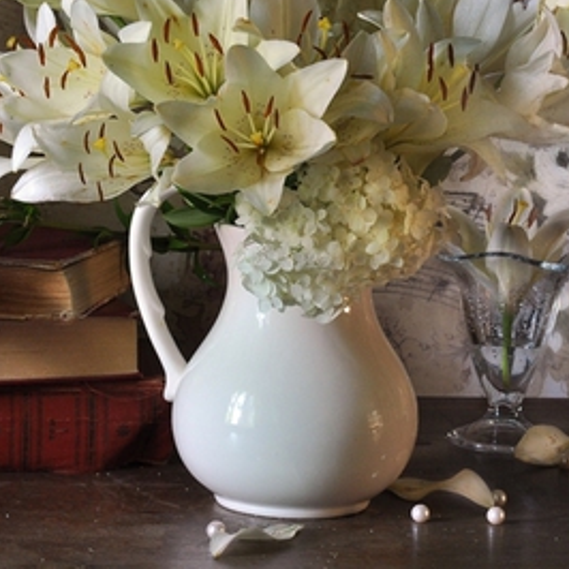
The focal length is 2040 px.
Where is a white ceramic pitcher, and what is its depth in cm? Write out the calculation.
Position in the image: (281, 398)
Edge pixels: (129, 253), (388, 484)
Size in pixels = sqrt((388 - 129)^2 + (484 - 253)^2) = 347 px
Physical size: about 21.3 cm
Distance from the camera = focal length * physical size / size in pixels = 2040 * 21.3 / 347 = 125.2 cm
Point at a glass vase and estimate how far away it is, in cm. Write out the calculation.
Position in the image: (505, 336)
Edge pixels: (490, 452), (516, 255)
Size in pixels = sqrt((516 - 490)^2 + (452 - 255)^2) = 199 px
Physical size: about 14.0 cm
Distance from the camera = focal length * physical size / size in pixels = 2040 * 14.0 / 199 = 143.5 cm
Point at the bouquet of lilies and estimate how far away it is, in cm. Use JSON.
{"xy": [281, 82], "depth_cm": 114.6}
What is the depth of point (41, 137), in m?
1.189
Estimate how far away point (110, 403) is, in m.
1.365
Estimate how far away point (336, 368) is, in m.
1.250
